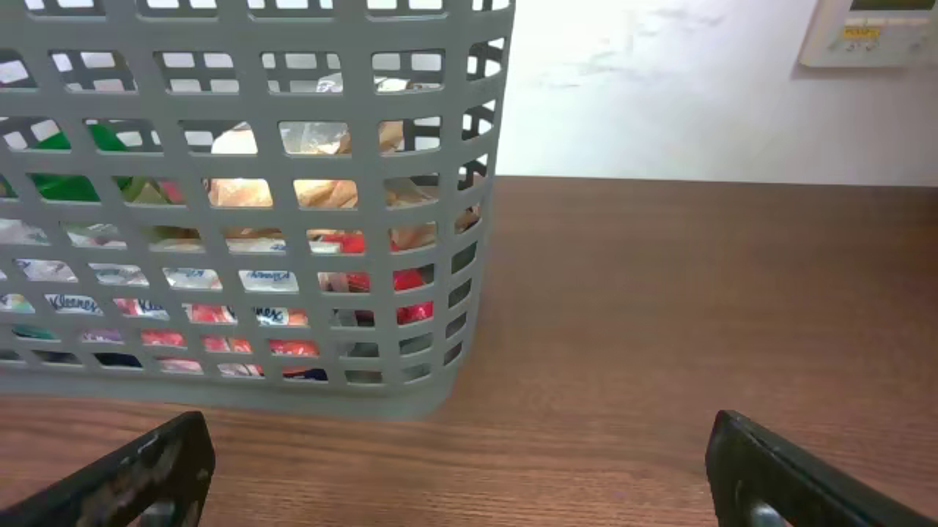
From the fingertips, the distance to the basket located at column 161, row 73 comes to 16 cm.
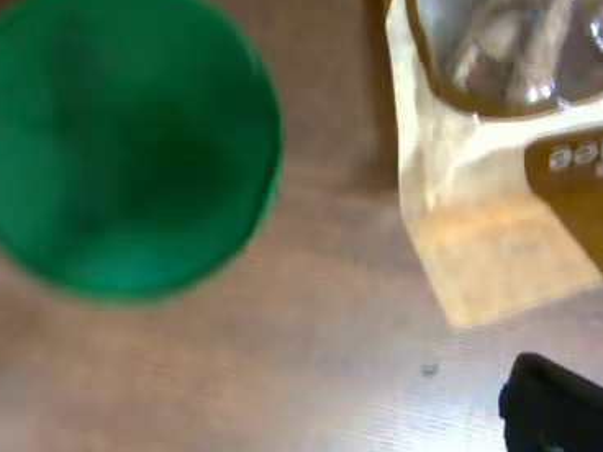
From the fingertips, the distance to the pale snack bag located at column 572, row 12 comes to 15 cm.
